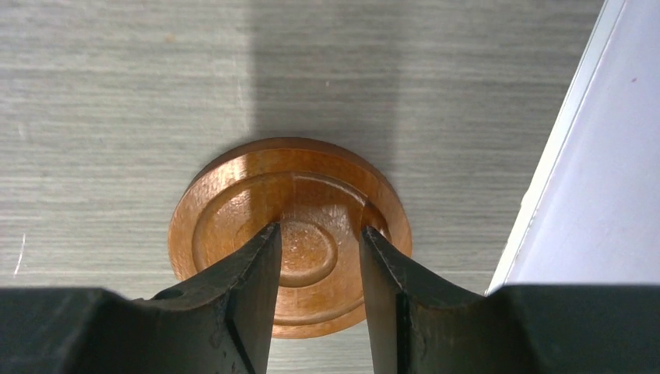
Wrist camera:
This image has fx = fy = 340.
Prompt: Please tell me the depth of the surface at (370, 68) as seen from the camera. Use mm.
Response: 122 mm

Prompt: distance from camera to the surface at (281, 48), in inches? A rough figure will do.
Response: 5 in

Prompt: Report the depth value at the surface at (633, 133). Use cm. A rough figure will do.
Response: 14 cm

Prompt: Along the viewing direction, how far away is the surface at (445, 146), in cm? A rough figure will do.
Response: 14 cm

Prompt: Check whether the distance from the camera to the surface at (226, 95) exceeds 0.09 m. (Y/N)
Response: Y

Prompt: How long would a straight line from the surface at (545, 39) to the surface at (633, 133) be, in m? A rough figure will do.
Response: 0.07 m

